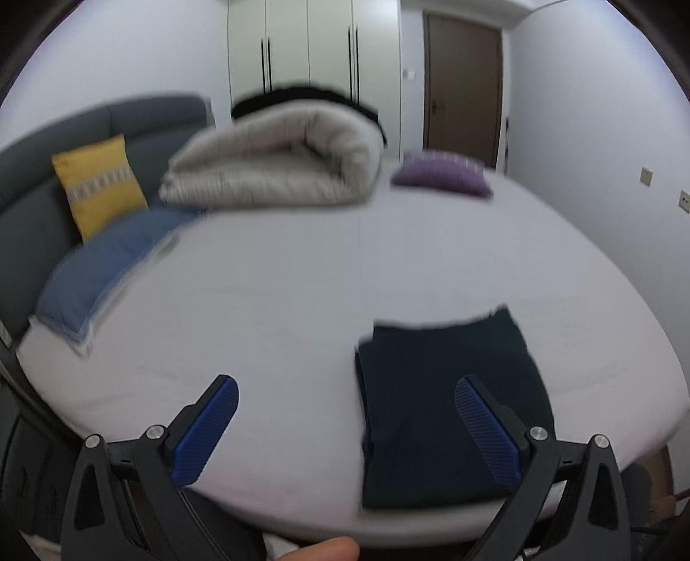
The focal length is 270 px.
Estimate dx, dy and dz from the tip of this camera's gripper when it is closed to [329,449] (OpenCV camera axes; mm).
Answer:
(-18, 134, 129)

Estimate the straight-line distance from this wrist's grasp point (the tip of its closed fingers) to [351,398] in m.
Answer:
0.201

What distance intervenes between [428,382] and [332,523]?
193 mm

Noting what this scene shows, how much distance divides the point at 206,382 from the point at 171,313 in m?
0.207

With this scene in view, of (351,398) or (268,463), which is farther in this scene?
(351,398)

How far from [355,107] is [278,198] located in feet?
1.766

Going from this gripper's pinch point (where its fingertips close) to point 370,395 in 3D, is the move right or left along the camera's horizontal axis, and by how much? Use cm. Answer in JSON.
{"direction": "right", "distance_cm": 2.8}

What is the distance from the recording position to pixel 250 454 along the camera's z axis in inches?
9.84

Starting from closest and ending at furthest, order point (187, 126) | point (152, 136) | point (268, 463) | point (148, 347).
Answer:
point (268, 463) < point (148, 347) < point (152, 136) < point (187, 126)

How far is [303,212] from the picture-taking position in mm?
773

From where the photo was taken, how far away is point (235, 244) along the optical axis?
641 mm

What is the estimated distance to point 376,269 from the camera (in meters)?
0.522

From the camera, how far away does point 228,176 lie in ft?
2.587

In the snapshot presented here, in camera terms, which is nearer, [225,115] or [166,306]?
[166,306]

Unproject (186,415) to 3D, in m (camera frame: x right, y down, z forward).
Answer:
(-0.057, 0.042, 0.075)

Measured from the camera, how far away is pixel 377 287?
47.8 centimetres

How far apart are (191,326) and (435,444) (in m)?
0.424

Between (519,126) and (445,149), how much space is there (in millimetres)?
838

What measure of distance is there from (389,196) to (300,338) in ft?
2.208

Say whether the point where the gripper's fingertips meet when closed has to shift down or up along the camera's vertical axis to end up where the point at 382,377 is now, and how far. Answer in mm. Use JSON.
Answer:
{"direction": "down", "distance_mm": 59}

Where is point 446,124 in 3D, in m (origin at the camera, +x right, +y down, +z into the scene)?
(0.995, -1.690, 2.053)

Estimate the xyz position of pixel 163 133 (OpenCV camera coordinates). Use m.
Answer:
(-1.050, -0.942, 1.027)

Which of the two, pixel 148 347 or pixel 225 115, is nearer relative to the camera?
pixel 148 347

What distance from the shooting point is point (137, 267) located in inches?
22.77

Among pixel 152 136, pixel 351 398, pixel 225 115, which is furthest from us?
pixel 225 115

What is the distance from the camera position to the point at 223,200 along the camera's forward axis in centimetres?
81.9

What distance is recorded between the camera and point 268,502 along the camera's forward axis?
0.209m
